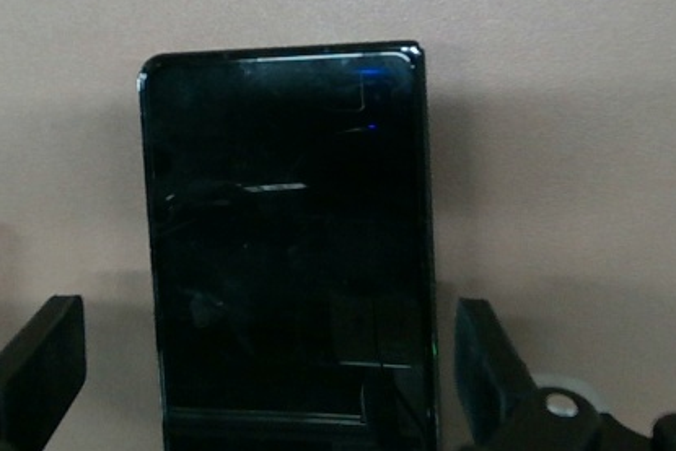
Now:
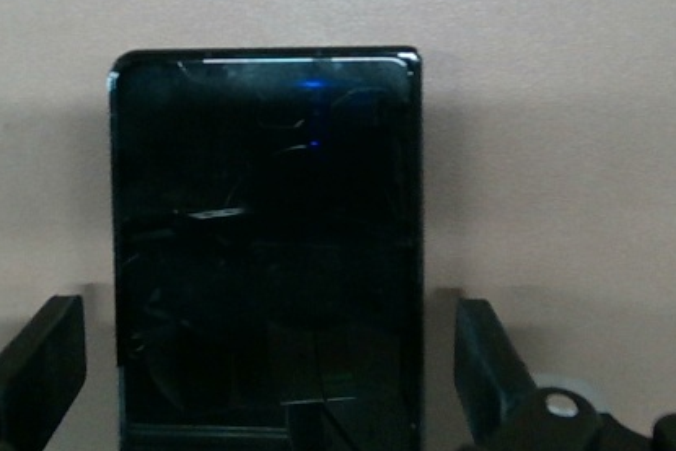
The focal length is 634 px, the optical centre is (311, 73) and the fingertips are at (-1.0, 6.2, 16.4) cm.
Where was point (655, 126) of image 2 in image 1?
[660, 108]
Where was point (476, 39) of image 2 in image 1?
[479, 31]
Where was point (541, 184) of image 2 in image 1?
[548, 168]
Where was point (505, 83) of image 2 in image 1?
[510, 72]
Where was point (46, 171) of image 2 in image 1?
[89, 166]
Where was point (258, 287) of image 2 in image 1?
[278, 269]
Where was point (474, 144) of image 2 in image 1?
[481, 130]
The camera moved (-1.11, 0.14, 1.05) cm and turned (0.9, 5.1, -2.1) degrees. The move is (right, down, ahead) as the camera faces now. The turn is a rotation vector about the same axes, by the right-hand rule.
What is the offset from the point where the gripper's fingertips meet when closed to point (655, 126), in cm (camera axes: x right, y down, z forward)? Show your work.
Match in image 1: (660, 108)
Lens distortion: small
Corrected for the turn = (660, 108) rotated by (-0.9, -5.1, 2.1) degrees = (588, 128)
Parallax in x = 588 - 655 = -67 px
Pixels from centre = 588 - 311 = 277 px
Depth = (focal length * move right - pixels from centre * move ahead) / parallax = (634 * (-1.11) - 277 * 1.05) / (-67) = (-703.74 - 290.85) / (-67) = -994.59 / (-67) = 14.8 cm
Right of the camera = (x - centre x) * depth / focal length = (655 - 311) * 14.8 / 634 = 8.0 cm
Down from the camera = (y - centre y) * depth / focal length = (126 - 73) * 14.8 / 634 = 1.2 cm
Offset = (right, down, depth) - fingertips = (8.0, 1.2, 14.8) - (-1.0, 6.2, 16.4) = (9.0, -5.0, -1.6) cm
Between the fingers? no
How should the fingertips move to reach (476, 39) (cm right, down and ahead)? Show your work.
Match in image 1: (479, 31)
Lens distortion: small
Corrected for the turn = (479, 31) rotated by (-0.9, -5.1, 2.1) degrees = (421, 47)
Parallax in x = 421 - 476 = -55 px
Pixels from centre = 421 - 311 = 110 px
Depth = (focal length * move right - pixels from centre * move ahead) / parallax = (634 * (-1.11) - 110 * 1.05) / (-55) = (-703.74 - 115.5) / (-55) = -819.24 / (-55) = 14.9 cm
Right of the camera = (x - centre x) * depth / focal length = (476 - 311) * 14.9 / 634 = 3.9 cm
Down from the camera = (y - centre y) * depth / focal length = (39 - 73) * 14.9 / 634 = -0.8 cm
Offset = (right, down, depth) - fingertips = (3.9, -0.8, 14.9) - (-1.0, 6.2, 16.4) = (4.9, -7.0, -1.5) cm
Between the fingers? no
